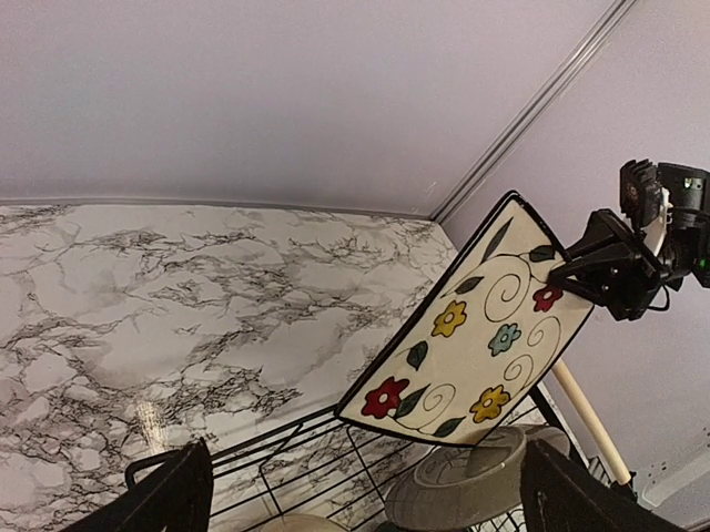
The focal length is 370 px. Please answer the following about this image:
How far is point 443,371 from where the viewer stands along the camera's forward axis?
298mm

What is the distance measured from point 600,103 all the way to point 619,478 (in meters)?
0.72

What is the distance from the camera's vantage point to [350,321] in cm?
55.6

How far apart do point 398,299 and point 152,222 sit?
421mm

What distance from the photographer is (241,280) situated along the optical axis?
494 mm

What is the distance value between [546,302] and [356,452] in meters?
0.28

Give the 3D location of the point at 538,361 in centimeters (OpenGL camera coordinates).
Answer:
(18.1, -9.1, -34.9)

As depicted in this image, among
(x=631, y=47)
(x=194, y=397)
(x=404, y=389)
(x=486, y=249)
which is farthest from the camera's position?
(x=631, y=47)

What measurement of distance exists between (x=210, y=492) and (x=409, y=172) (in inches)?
29.56

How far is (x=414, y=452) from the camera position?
1.508 feet

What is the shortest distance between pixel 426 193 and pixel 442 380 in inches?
25.24

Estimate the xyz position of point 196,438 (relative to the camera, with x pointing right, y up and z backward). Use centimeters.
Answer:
(-16.7, -16.7, -33.0)

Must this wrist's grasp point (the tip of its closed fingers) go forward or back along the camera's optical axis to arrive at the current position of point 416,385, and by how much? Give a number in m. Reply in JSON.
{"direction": "forward", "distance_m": 0.198}

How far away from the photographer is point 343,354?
0.51 m

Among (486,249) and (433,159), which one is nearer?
(486,249)

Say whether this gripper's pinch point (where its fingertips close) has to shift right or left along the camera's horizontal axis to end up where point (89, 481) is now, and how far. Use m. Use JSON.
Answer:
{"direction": "left", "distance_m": 0.248}

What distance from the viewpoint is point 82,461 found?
0.25 metres

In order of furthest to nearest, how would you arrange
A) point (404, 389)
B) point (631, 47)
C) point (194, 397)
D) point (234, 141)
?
1. point (631, 47)
2. point (234, 141)
3. point (194, 397)
4. point (404, 389)

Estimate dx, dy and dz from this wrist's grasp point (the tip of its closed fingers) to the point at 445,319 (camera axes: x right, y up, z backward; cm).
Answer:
(6.0, 1.9, -17.5)

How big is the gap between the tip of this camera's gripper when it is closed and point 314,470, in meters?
0.33

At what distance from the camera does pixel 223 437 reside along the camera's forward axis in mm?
347

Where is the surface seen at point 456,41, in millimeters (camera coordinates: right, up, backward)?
(156, 383, -525)

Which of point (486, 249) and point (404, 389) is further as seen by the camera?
point (404, 389)

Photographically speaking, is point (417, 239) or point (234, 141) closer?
point (234, 141)

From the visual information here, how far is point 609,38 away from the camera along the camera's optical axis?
1.957 feet

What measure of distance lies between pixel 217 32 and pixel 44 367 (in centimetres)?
41.8

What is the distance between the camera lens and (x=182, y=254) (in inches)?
18.24
